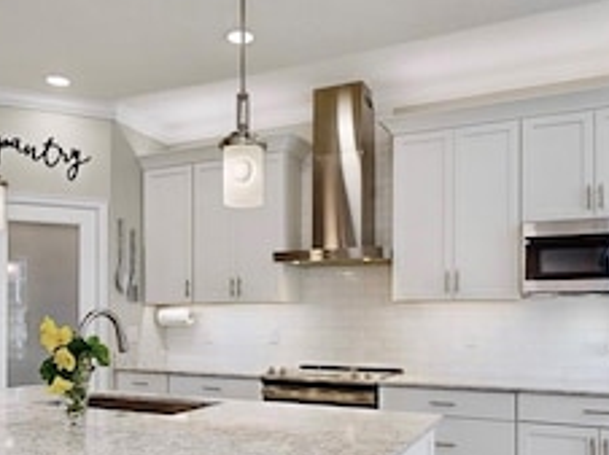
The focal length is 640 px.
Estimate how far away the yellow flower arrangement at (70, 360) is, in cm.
227.9
